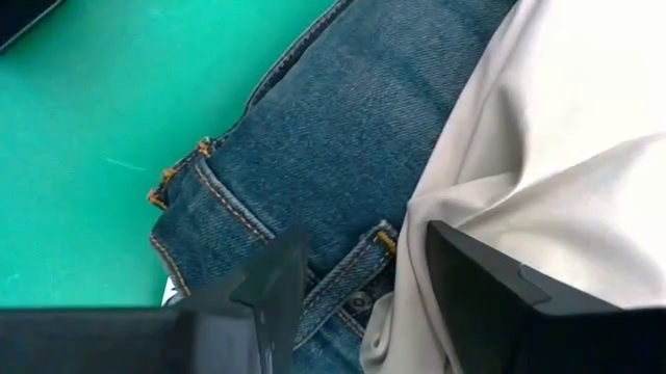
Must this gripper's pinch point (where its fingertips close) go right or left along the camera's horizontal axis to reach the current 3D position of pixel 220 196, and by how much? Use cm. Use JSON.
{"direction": "left", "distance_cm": 5.2}

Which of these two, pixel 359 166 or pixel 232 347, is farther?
pixel 359 166

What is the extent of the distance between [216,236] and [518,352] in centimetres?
9.9

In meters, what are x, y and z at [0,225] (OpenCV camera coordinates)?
(-0.141, 0.016, 0.142)

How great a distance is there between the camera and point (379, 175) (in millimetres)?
120

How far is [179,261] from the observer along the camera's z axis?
0.127 m

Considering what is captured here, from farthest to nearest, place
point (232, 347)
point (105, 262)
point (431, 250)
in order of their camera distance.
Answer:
point (105, 262) > point (431, 250) > point (232, 347)

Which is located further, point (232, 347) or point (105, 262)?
point (105, 262)

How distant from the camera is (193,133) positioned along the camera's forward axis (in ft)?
0.550

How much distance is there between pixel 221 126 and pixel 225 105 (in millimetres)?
11

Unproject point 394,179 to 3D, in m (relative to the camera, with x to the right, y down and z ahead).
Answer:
(0.022, -0.003, 0.119)

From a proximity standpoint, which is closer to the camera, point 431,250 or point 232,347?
point 232,347

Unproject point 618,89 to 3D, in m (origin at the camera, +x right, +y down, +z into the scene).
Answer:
(0.101, -0.035, 0.118)

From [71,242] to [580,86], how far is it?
0.717 feet

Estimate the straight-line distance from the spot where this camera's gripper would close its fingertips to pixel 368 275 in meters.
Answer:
0.012

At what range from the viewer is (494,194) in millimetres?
109

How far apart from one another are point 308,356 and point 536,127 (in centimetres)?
11.0

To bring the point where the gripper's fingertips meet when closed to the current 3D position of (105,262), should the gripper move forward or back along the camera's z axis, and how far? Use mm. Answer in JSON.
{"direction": "forward", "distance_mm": 49}

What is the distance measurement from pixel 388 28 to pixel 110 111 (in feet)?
0.424

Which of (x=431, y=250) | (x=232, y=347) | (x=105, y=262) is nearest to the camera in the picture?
(x=232, y=347)

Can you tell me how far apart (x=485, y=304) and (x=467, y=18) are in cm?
10.6

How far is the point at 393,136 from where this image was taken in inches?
4.78

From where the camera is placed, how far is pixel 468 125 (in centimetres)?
11.9

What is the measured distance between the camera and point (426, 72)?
123 millimetres

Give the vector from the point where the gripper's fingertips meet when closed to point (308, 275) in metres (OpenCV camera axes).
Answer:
(-0.019, 0.011, 0.006)

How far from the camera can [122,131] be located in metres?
0.157

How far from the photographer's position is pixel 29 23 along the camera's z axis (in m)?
0.140
